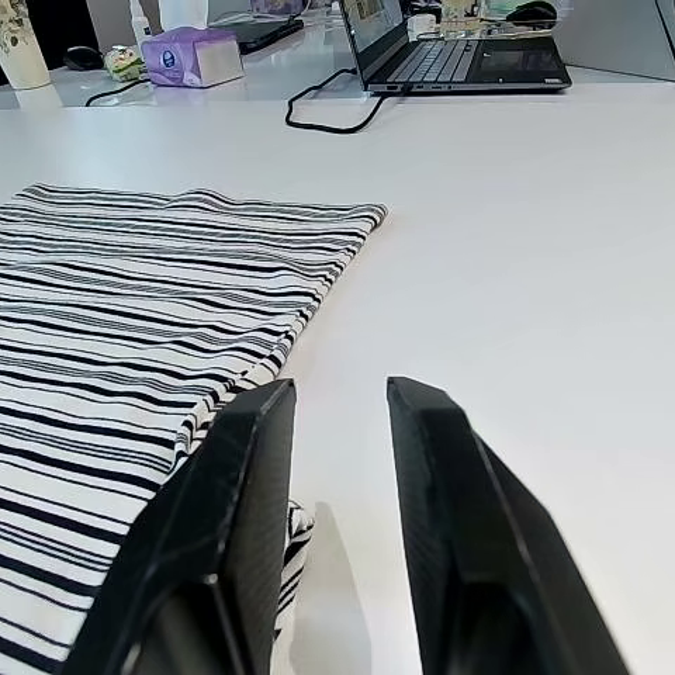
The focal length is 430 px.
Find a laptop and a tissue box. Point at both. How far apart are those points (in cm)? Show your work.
Laptop: pixel (463, 49), depth: about 66.6 cm
Tissue box: pixel (194, 55), depth: about 62.0 cm
Offset in the image plane: about 40.4 cm
Depth offset = 66.6 - 62.0 = 4.6 cm
Total distance = sqrt(offset in the image plane^2 + depth offset^2) = sqrt(40.4^2 + 4.6^2) = 40.7 cm
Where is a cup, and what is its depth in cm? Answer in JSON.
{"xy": [11, 35], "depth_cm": 68.1}
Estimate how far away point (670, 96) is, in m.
0.472
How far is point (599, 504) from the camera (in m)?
0.149
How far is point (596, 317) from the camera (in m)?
0.220
